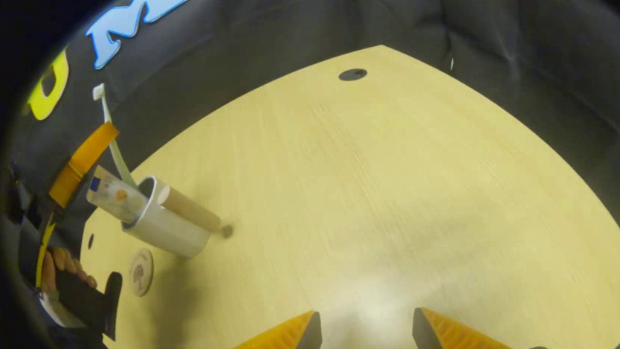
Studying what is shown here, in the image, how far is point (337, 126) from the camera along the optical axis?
0.33m

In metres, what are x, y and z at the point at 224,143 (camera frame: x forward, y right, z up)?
(0.416, -0.152, 0.069)

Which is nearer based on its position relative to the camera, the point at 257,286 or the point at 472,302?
the point at 472,302

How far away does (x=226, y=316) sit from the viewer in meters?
0.20

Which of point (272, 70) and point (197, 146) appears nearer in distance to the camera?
point (197, 146)

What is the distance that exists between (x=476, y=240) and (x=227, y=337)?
267 mm

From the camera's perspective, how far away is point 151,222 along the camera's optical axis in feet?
0.68

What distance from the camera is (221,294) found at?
0.736 ft

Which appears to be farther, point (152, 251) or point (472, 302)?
point (152, 251)

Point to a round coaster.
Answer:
(140,272)

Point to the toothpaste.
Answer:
(115, 194)

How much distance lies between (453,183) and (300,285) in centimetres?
18.6

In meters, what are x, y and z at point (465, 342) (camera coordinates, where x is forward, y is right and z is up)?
(0.069, 0.070, -0.084)

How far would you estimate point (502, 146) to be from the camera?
0.22 m

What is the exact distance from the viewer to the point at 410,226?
0.20 meters

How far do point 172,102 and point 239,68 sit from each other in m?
0.19

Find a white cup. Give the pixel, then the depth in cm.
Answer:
[164, 224], 22.4 cm

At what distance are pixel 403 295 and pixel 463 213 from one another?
102 mm

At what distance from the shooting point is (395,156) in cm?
26.0

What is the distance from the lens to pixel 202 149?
0.44 metres
